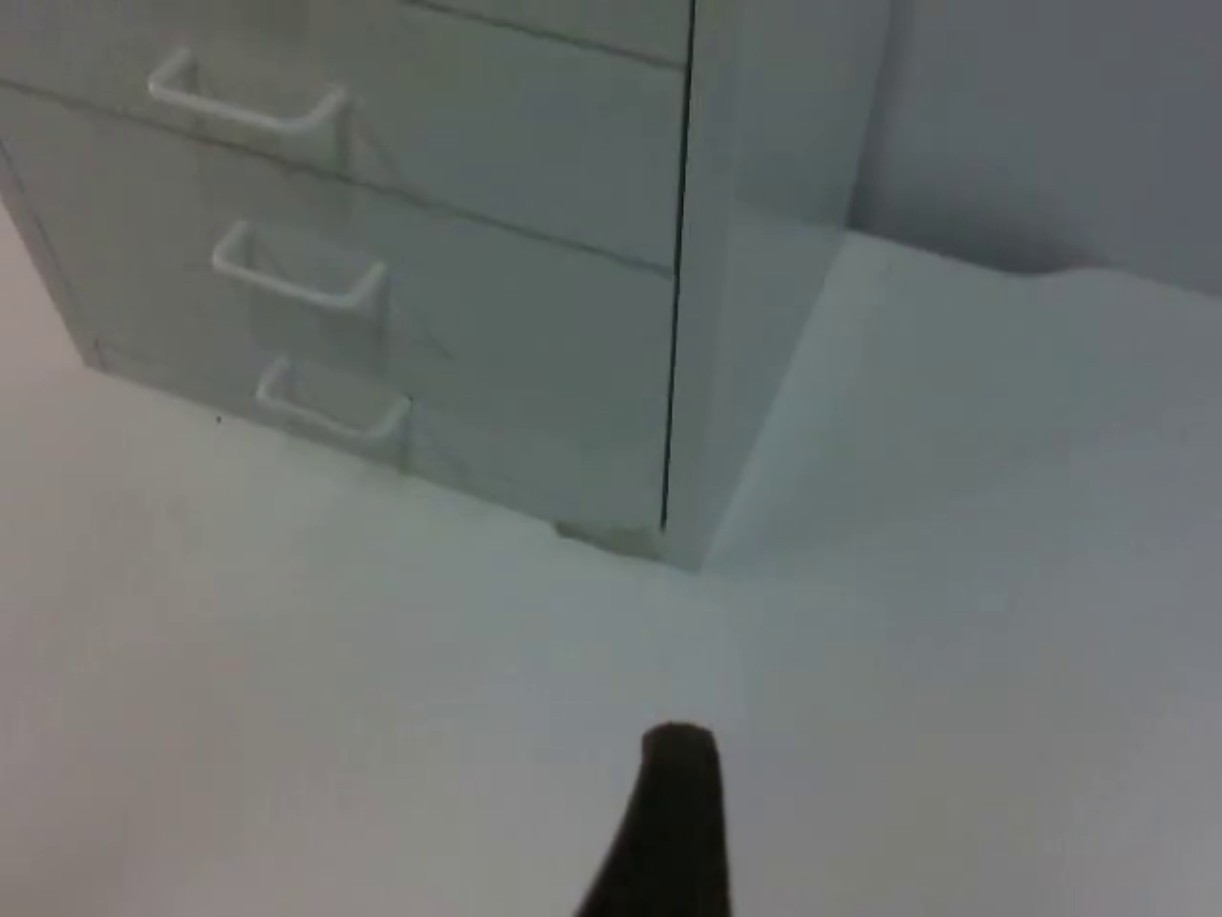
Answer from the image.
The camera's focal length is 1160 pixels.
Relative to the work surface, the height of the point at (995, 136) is 0.07 meters.
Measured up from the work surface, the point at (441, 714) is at 0.00 meters.
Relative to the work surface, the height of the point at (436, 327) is 0.12 meters.
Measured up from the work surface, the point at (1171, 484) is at 0.00 meters.
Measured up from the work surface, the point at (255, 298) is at 0.10 meters.
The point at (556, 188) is 0.20 meters above the work surface.
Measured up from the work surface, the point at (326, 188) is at 0.17 meters.
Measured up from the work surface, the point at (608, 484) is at 0.04 meters.
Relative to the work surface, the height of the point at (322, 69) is 0.23 meters.
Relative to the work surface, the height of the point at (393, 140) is 0.20 meters.
